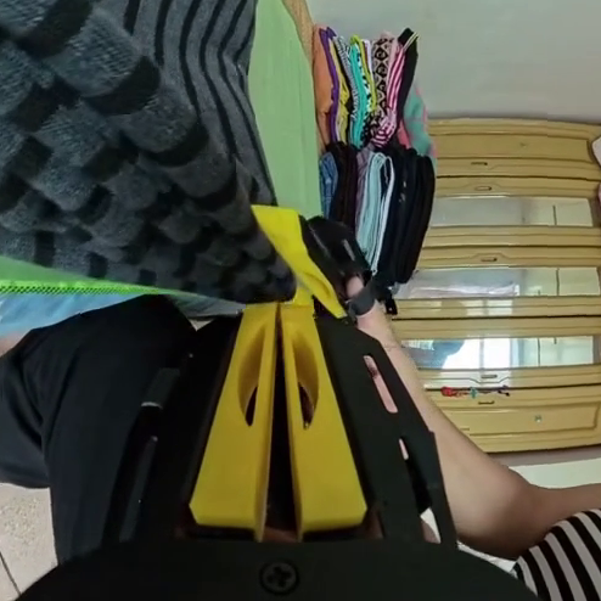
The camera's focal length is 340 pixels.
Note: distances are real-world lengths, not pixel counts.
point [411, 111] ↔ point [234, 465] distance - 148 centimetres.
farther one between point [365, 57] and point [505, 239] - Point [505, 239].
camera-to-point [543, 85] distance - 120 centimetres.
